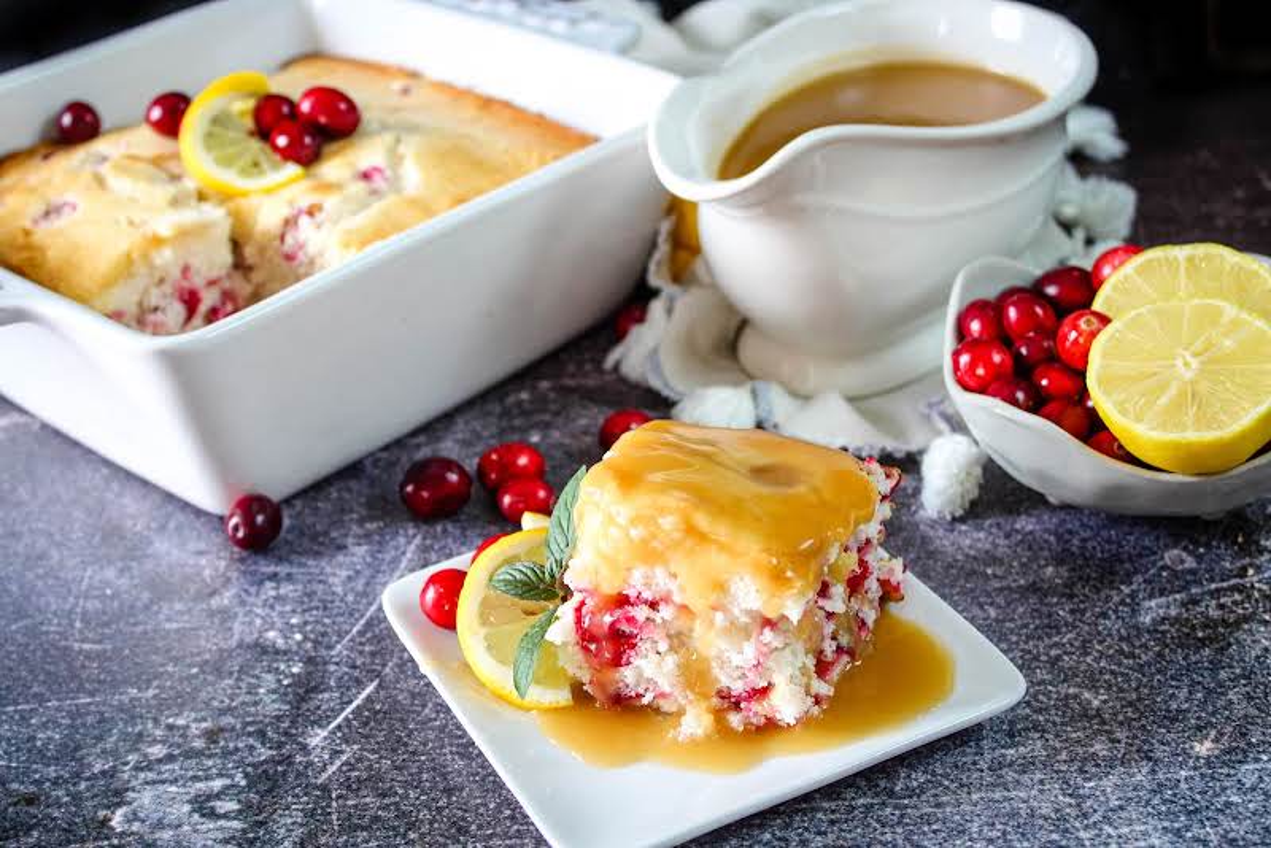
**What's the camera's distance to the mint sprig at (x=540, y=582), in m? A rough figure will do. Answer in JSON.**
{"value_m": 0.68}

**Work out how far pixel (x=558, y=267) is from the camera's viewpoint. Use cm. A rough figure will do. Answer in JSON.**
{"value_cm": 83}

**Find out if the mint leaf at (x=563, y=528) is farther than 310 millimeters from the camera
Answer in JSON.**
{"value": true}

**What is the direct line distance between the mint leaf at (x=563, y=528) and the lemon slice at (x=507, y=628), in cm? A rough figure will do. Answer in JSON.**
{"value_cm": 3}

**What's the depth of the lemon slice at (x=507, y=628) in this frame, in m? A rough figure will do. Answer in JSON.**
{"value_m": 0.68}

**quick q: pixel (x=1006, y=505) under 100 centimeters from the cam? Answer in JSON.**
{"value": true}

